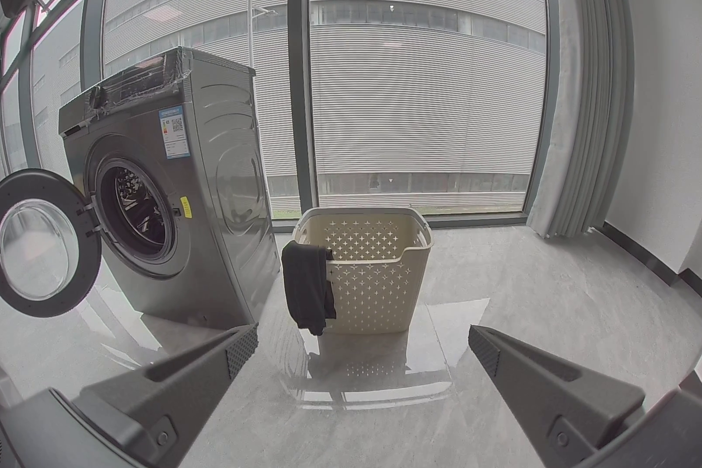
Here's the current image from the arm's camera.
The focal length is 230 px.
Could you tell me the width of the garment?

120 millimetres

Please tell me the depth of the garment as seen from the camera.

527 millimetres

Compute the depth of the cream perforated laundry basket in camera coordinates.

813 millimetres

